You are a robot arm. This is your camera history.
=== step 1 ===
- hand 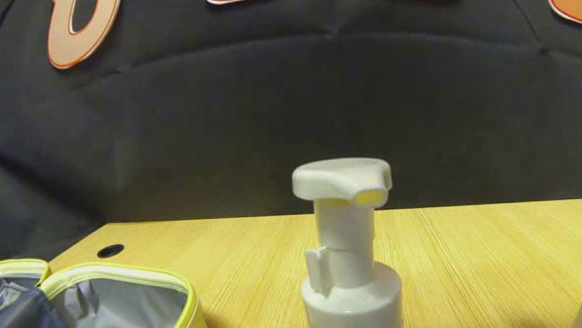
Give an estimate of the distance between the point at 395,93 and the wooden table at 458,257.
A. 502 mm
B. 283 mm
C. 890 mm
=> B
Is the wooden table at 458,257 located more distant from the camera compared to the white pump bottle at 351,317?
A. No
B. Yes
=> B
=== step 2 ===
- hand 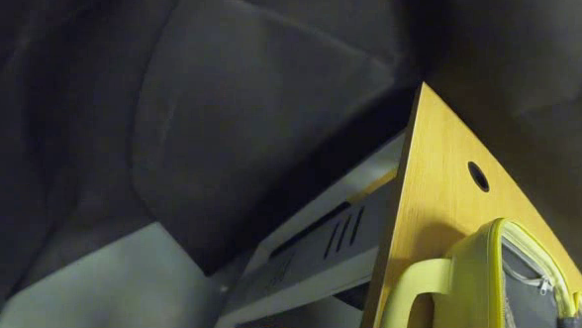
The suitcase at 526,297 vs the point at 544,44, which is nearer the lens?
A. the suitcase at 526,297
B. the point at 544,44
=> A
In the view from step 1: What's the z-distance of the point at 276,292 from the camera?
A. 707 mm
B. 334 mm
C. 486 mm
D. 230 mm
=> B
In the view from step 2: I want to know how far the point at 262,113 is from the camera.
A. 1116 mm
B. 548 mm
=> B
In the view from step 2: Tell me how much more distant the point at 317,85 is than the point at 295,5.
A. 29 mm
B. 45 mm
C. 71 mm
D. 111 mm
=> D
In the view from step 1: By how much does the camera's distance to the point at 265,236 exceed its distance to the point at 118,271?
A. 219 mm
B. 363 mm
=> A
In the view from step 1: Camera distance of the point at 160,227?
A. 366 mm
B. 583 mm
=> B
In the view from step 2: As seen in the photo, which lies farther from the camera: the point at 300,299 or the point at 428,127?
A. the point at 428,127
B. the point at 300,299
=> B
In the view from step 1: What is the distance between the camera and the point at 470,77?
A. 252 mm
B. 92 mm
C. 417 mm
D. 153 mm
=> C
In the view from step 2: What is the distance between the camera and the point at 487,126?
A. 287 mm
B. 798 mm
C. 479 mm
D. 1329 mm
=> C
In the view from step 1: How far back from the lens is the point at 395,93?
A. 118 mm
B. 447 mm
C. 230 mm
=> B
